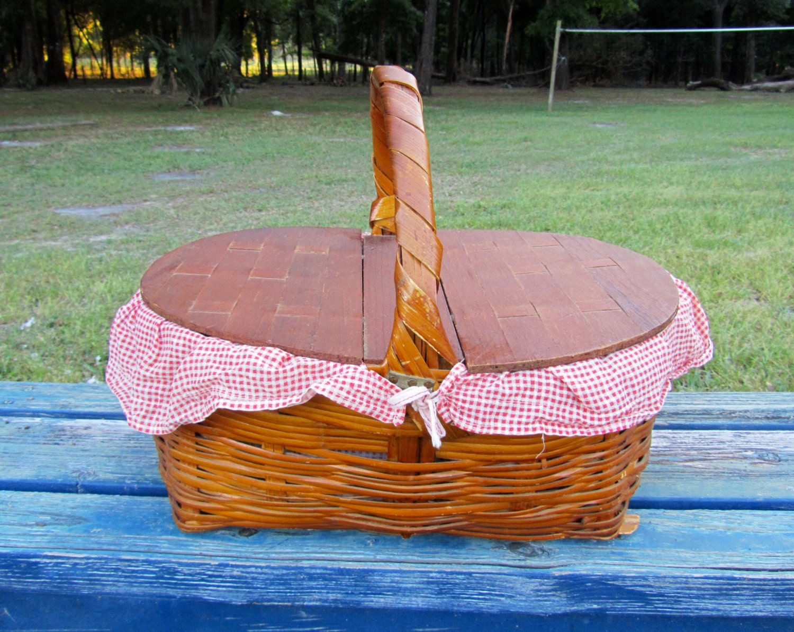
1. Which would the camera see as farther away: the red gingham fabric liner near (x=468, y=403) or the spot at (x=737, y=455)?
spot at (x=737, y=455)
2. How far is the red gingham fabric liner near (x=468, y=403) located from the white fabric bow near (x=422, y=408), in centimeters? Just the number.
3.4
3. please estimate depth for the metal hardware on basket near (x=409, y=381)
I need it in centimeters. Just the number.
74.1
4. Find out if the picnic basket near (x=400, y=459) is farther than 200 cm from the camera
No.
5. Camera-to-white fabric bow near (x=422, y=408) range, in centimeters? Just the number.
74.3
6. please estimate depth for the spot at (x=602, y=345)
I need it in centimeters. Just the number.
77.7
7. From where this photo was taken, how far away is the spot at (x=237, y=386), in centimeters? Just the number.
76.1
